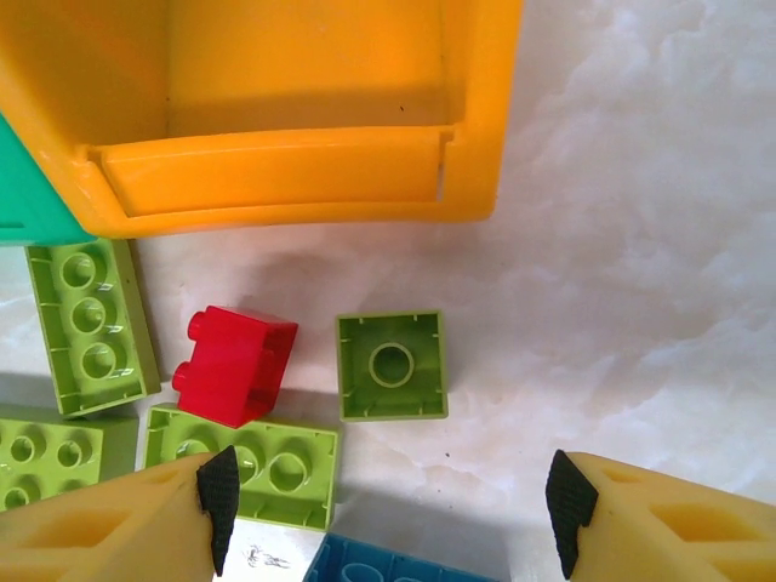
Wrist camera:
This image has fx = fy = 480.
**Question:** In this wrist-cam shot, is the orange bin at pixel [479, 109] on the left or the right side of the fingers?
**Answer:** Right.

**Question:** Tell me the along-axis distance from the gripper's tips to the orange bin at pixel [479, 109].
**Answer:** 5.2 centimetres.

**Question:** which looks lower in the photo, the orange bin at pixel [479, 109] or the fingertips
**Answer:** The fingertips.

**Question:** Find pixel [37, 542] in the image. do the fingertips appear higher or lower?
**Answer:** Higher.

